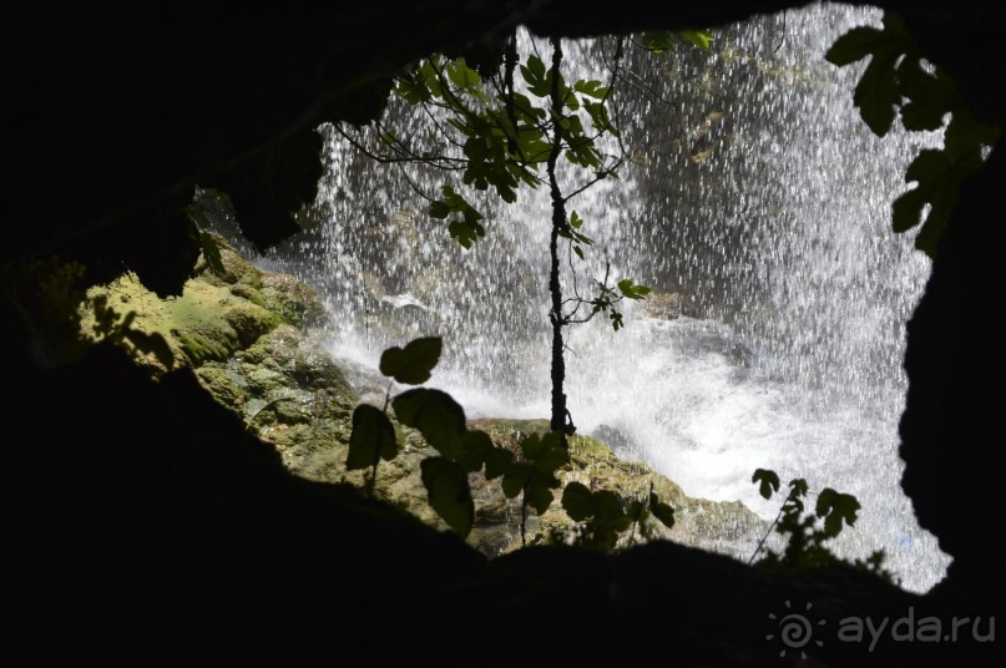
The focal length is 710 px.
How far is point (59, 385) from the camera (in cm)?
210.4
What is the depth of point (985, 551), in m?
2.202
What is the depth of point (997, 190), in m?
2.160
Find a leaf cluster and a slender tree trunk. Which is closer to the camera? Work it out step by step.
Leaf cluster: at (915, 112), depth ≈ 234.3 cm
Slender tree trunk: at (555, 266), depth ≈ 397.9 cm
Depths: 234.3 < 397.9
Closer to the camera: leaf cluster
